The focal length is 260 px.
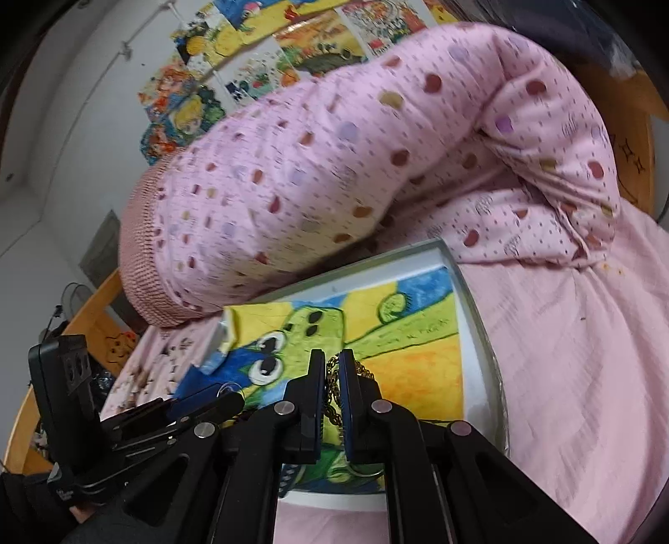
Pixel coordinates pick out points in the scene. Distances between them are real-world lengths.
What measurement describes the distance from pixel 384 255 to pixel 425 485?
27.7 cm

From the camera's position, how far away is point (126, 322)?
66.65 inches

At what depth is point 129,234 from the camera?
0.459 meters

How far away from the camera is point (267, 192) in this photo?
0.846 ft

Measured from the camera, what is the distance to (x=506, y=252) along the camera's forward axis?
0.223m

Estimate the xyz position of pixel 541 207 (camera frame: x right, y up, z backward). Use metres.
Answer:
(0.225, 0.089, -0.193)

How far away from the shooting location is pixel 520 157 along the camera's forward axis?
0.563 feet

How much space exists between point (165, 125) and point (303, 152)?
1102mm

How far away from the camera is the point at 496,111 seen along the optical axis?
15.3 centimetres

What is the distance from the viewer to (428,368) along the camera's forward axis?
210mm

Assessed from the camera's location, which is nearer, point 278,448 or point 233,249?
point 278,448

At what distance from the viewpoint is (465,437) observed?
0.061 m

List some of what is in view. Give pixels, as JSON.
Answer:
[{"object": "gold chain", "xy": [333, 389]}]

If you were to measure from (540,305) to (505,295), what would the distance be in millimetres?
40

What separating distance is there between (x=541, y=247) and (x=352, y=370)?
0.232 meters

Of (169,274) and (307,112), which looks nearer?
(307,112)

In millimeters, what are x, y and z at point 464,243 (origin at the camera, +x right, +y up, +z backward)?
(154, 55, -262)

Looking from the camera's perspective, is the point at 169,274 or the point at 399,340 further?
the point at 169,274
